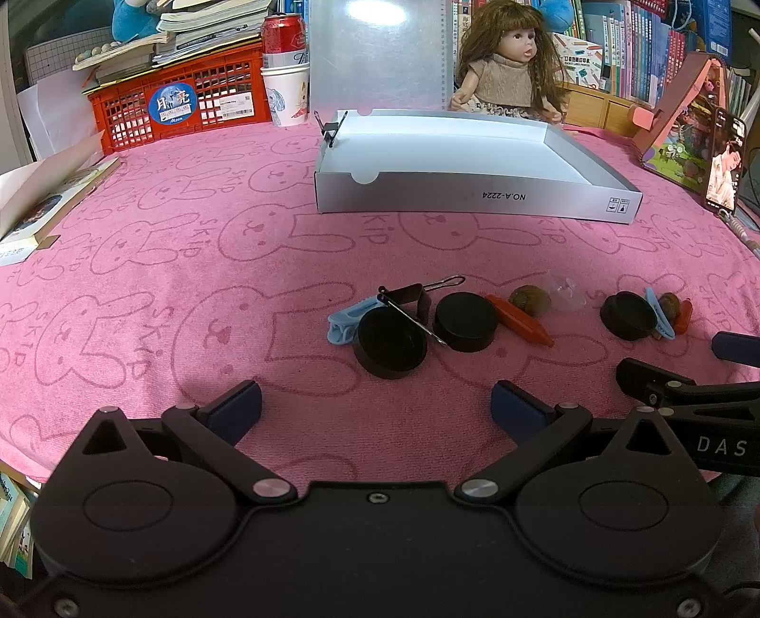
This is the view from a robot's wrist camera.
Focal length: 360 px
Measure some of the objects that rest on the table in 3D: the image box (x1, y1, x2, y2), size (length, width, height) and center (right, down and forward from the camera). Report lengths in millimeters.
1. black round cap: [353, 307, 428, 379]; [30, 28, 22]; [5, 20, 162] mm

